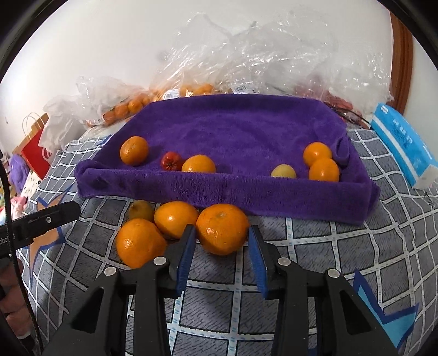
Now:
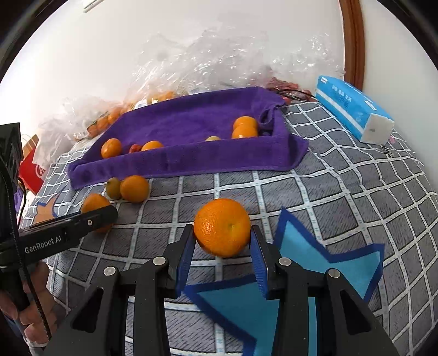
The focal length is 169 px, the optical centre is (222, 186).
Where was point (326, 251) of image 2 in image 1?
[382, 314]
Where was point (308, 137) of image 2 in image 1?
[371, 176]
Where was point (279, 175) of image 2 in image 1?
[356, 230]
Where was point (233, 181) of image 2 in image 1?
[309, 233]
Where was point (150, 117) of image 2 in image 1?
[184, 112]
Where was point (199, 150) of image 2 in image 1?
[276, 188]
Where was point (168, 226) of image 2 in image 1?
[229, 289]
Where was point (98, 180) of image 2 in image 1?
[116, 192]
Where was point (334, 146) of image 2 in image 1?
[396, 195]
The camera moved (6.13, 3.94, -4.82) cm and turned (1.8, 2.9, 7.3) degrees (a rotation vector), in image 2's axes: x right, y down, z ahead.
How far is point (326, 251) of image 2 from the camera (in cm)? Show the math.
Same point in image 1: (382, 314)
Lens distortion: too large to triangulate
Estimated depth ≈ 10.8 cm
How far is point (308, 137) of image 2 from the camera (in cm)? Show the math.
Same point in image 1: (371, 176)
Lens distortion: too large to triangulate
Estimated depth ≈ 21.7 cm
